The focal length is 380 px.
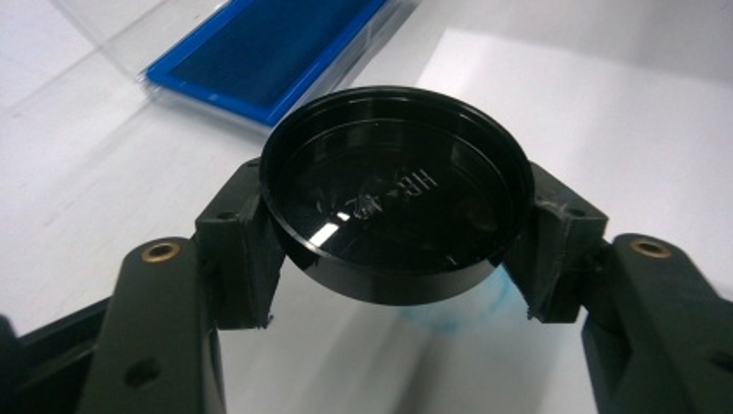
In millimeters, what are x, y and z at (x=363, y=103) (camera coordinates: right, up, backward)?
(-1, 23, -85)

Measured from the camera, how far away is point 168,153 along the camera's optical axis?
180 mm

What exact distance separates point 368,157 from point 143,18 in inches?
9.93

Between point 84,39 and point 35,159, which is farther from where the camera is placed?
point 84,39

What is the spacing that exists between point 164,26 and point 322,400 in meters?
0.246

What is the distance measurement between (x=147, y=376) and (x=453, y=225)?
2.18 inches

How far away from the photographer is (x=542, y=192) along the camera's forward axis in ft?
0.230

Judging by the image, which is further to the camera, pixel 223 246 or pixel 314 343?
pixel 314 343

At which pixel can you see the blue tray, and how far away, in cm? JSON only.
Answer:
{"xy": [265, 46], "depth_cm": 19.6}

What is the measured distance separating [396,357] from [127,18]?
278mm

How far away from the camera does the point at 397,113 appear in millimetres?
86

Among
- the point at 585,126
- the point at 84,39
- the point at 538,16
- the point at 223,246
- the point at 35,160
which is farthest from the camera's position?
the point at 84,39

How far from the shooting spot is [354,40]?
0.196 metres

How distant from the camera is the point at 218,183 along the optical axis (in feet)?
0.549

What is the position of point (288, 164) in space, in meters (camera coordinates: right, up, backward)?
(-0.017, 0.009, -0.081)

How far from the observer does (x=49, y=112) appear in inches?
8.08

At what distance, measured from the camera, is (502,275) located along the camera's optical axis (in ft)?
0.437

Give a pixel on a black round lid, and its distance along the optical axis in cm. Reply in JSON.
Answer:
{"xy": [396, 202], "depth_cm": 7.7}

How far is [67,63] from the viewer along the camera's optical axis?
229 mm
